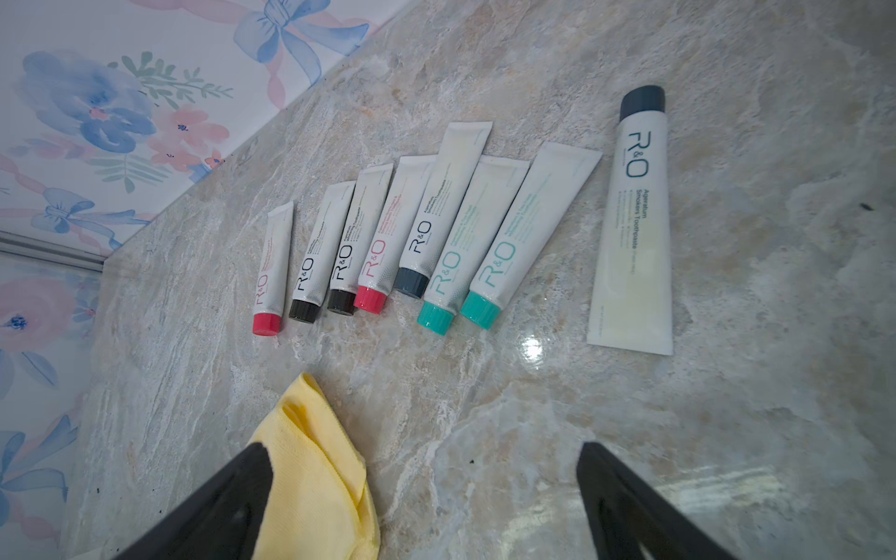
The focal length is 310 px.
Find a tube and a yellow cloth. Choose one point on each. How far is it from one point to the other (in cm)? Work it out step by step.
Tube: at (630, 321), depth ≈ 21.6 cm
Yellow cloth: at (318, 523), depth ≈ 28.3 cm
Gap across the image ≈ 29.8 cm
Depth gap = 28.3 - 21.6 = 6.7 cm
Total distance = √(gap across the image² + depth gap²) = √(29.8² + 6.7²) = 30.5 cm
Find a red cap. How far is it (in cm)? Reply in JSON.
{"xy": [368, 300], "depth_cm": 29.8}
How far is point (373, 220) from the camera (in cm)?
33.8
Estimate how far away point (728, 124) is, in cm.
22.0
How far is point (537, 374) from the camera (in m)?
0.239
